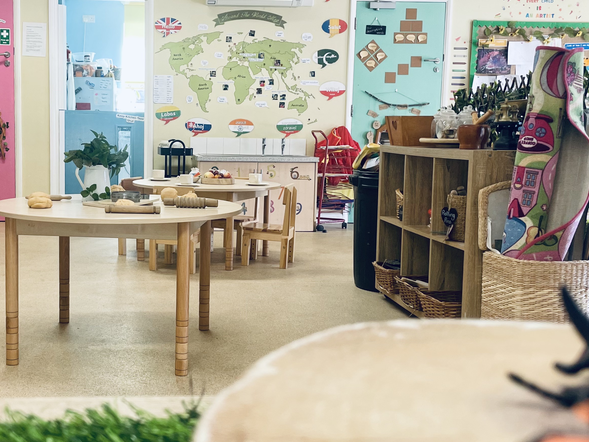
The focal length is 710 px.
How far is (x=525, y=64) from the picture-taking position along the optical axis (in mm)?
7294

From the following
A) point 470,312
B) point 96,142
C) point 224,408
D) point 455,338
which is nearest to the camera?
point 224,408

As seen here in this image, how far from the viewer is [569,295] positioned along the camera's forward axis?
96 centimetres

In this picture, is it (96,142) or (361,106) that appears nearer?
(96,142)

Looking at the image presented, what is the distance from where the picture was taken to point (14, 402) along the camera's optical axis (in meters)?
1.55

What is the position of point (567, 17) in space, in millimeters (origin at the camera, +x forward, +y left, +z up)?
(7297, -2747, 2053)

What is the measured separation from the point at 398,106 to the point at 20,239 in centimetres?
393

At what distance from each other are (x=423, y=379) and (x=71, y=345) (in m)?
2.40

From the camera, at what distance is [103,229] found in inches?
100

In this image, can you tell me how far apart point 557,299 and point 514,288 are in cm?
15

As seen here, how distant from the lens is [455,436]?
75 centimetres

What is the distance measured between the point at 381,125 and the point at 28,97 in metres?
3.57

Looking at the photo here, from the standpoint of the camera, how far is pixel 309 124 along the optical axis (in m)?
7.33

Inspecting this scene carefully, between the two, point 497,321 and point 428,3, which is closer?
point 497,321

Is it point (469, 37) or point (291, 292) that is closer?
point (291, 292)

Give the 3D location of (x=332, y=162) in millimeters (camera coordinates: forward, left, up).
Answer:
(7171, -376, 593)

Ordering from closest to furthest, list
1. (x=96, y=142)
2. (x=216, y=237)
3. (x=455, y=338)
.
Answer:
1. (x=455, y=338)
2. (x=96, y=142)
3. (x=216, y=237)

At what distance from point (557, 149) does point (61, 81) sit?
5607 mm

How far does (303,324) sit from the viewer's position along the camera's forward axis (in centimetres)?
344

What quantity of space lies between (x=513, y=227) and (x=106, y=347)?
1746 mm

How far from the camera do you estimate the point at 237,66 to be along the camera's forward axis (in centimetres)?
716

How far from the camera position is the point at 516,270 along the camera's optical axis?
2.68 m

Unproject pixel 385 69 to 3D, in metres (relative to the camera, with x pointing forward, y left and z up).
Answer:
(7.28, -0.92, 1.54)
